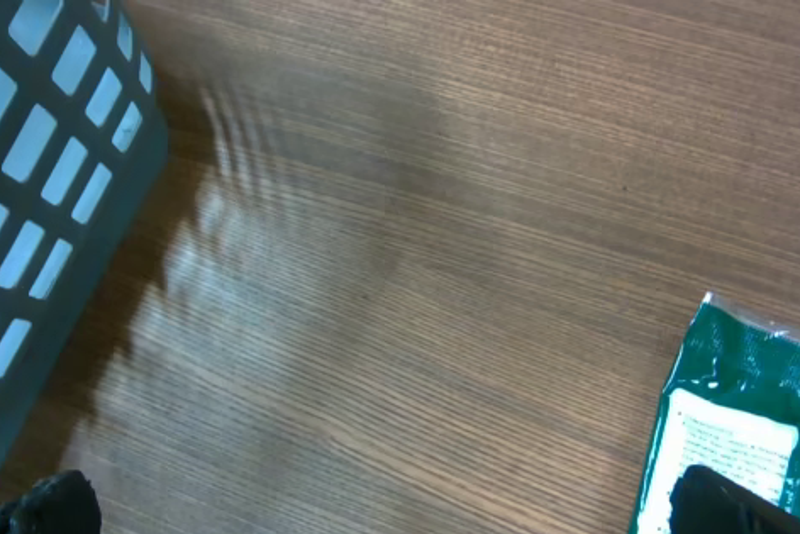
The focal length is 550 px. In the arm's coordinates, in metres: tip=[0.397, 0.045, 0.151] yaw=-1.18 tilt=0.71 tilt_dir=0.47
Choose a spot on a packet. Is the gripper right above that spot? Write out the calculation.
Packet: pixel (788, 412)
Where the gripper would land: (407, 468)
Gap right in the image ~ 0.164 m
Gap up in the image ~ 0.025 m
Image right, in the arm's axes = (cos(yaw), sin(yaw)) = (cos(-1.18), sin(-1.18)) = (0.381, -0.925)
Image up, in the arm's axes = (-sin(yaw), cos(yaw)) = (0.925, 0.381)
Move = gap right * image right + gap up * image up = 0.164 * (0.381, -0.925) + 0.025 * (0.925, 0.381) = (0.086, -0.142) m
Goal = tip + move = (0.397, 0.045) + (0.086, -0.142) = (0.483, -0.097) m
Distance to move = sqrt(0.086**2 + (-0.142)**2) = 0.166 m
Lined up (within 0.02 m)? 0.166 >= 0.02, so no
